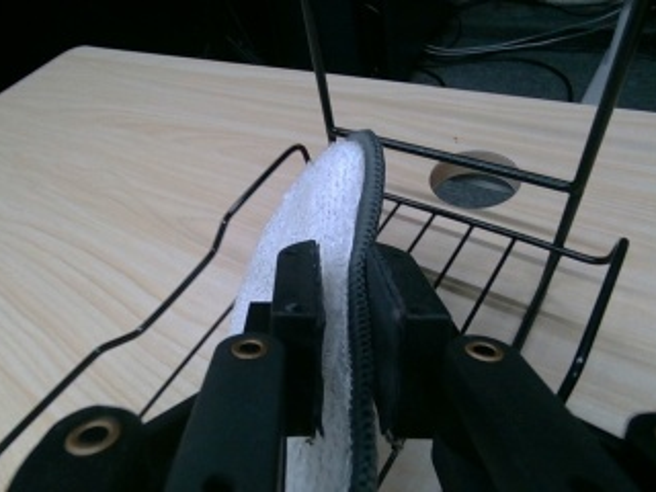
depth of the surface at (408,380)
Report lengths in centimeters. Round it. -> 8 cm.
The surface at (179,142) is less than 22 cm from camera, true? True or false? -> false
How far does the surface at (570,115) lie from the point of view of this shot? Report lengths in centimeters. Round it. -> 28 cm from the camera.
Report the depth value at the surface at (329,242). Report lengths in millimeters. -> I'd say 119 mm.
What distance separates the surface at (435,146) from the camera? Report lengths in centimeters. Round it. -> Depth: 28 cm.
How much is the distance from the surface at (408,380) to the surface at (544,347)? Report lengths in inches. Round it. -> roughly 5 in
